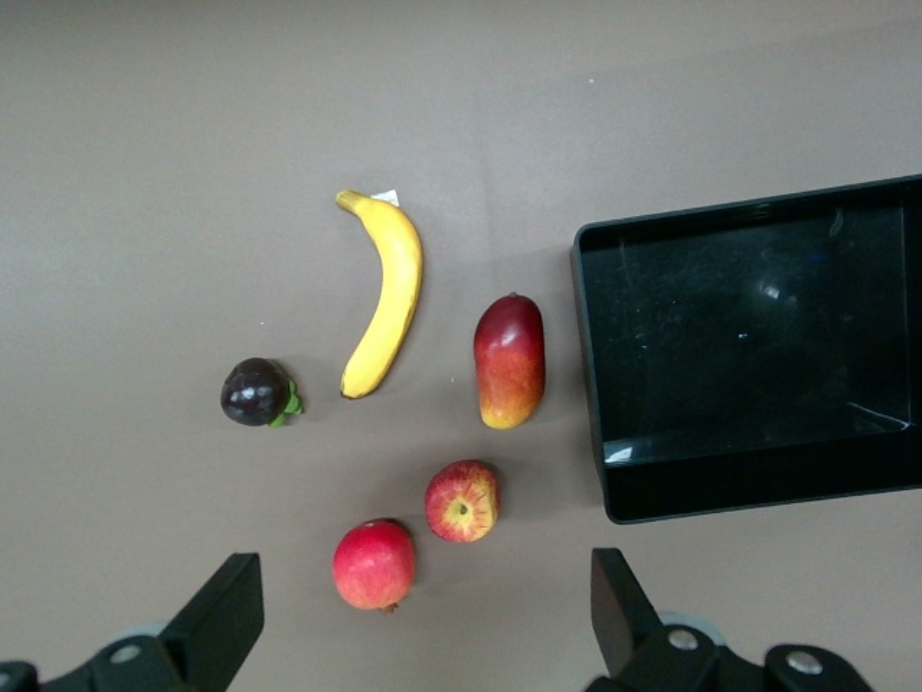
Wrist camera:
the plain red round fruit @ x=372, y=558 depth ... 50.4 cm
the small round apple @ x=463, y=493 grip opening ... 6.6 cm
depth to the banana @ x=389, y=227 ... 49.1 cm
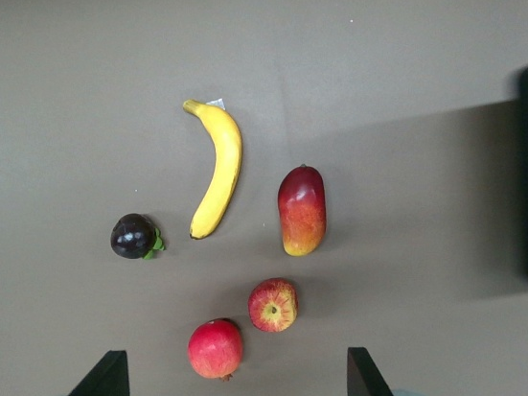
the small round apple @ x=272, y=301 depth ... 49.3 cm
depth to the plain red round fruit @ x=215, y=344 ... 50.5 cm
